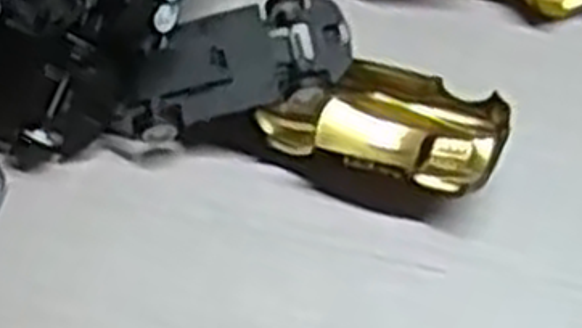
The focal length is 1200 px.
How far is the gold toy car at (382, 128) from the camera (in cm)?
31.1
